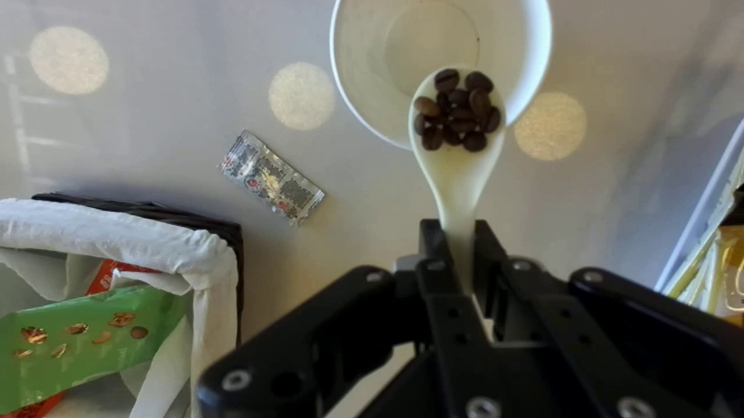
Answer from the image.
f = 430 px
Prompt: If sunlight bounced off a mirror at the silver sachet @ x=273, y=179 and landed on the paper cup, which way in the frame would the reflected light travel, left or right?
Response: right

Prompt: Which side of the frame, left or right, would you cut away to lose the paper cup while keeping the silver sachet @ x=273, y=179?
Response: right

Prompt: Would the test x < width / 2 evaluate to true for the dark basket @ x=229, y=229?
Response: yes

